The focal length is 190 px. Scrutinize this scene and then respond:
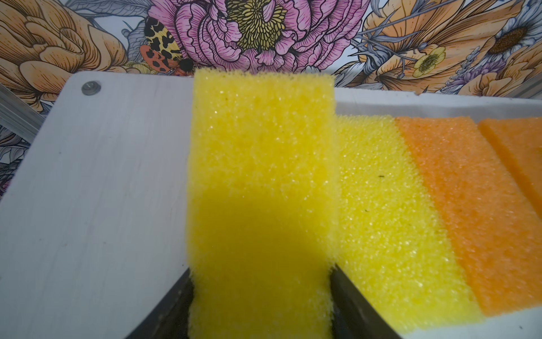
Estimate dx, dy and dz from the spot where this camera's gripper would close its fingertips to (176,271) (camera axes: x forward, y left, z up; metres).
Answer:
(0.009, 0.047, -0.003)

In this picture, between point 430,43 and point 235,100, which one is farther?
point 430,43

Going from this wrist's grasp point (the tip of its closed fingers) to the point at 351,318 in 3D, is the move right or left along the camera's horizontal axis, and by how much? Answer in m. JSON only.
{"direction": "right", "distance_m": 0.032}

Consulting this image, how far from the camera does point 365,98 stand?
181mm

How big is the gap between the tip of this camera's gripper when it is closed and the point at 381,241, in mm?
63

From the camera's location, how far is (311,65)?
15.12 inches

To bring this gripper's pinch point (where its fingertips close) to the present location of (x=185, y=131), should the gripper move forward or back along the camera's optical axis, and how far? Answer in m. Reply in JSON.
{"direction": "forward", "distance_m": 0.047}

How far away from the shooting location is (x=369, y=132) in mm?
130

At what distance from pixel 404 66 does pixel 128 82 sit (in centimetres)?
50.4

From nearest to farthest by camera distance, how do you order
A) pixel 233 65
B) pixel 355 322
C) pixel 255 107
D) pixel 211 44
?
pixel 355 322
pixel 255 107
pixel 211 44
pixel 233 65

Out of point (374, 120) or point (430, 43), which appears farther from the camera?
point (430, 43)

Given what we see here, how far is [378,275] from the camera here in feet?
0.299

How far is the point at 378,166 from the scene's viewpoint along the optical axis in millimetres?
118

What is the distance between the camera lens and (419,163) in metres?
0.124

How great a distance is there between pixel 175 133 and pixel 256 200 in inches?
3.61

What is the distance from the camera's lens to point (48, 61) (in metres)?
0.330

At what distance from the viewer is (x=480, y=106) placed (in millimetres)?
194

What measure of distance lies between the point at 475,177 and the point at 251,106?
0.156 meters

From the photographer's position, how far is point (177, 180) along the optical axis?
0.125 m

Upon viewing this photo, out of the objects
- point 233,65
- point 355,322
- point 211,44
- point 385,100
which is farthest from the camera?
point 233,65

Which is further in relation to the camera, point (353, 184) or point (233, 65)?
point (233, 65)

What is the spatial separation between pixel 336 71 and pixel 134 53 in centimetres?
38.5

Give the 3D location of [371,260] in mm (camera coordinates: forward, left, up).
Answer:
(93, -53, -45)

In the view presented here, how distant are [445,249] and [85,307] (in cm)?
18.4

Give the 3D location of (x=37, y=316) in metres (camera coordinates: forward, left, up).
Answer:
(0.088, 0.105, -0.067)

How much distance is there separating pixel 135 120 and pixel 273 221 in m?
0.127

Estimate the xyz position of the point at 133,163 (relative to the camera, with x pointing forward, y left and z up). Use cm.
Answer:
(12.6, 8.6, 0.0)
